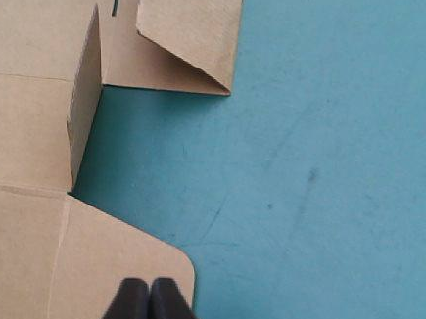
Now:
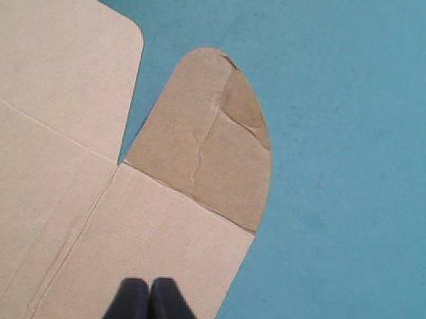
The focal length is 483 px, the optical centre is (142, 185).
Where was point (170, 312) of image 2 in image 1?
on the gripper
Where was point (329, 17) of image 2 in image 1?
[408, 100]
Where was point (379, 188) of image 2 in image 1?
out of view
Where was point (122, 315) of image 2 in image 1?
on the gripper
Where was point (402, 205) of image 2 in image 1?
out of view
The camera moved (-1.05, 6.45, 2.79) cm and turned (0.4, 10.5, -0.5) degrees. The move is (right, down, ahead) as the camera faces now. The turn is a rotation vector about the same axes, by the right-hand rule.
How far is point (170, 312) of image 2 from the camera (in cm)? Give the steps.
Same point in image 1: it moves with the camera, so can't triangulate
Depth ≈ 9.9 cm
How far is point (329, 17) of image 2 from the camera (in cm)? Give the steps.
Same point in image 1: (408, 100)
Lens distortion: small
Without the rotation = (408, 100) rotated by (-0.4, -10.5, 0.5) degrees = (303, 112)
Disparity in y = 112 - 17 = 95 px
Pixels from centre = 112 - 185 = -73 px
Depth = (focal length · move down - pixels from centre · move ahead) / disparity = (483 · 6.45 - (-73) · 2.79) / 95 = (3115.35 - (-203.67)) / 95 = 3319.02 / 95 = 34.9 cm
